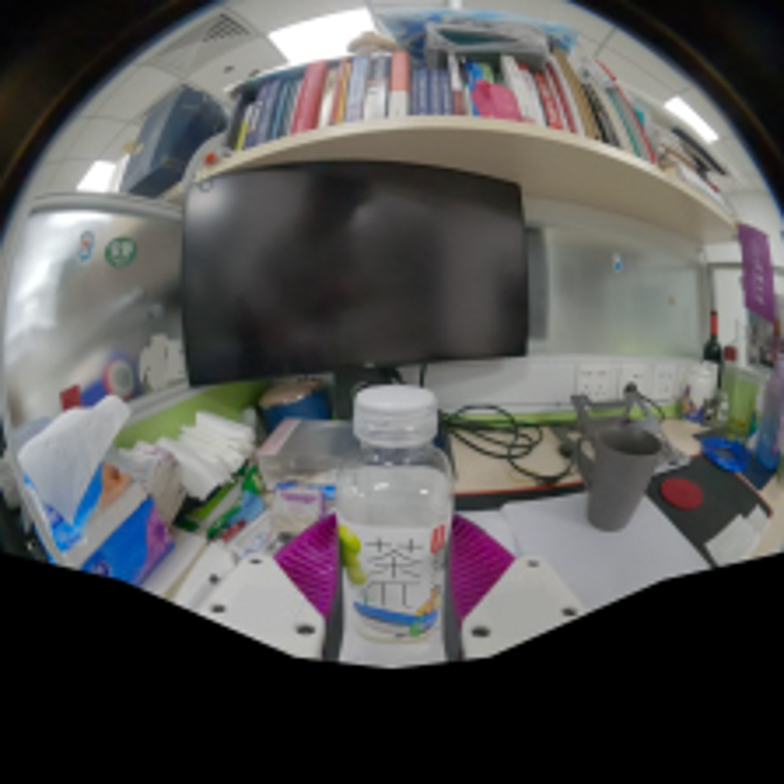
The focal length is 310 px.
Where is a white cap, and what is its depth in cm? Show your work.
Position in the image: (397, 414)
Edges: (355, 416), (435, 416)
Span in pixels = 435 - 355 = 80 px
Actual span ≈ 2.8 cm
Distance = focal length · actual span / span in pixels = 310 · 2.8 / 80 = 10.8 cm
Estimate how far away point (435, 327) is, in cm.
44.9
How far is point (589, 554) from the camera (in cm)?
22.1
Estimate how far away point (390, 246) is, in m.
0.402
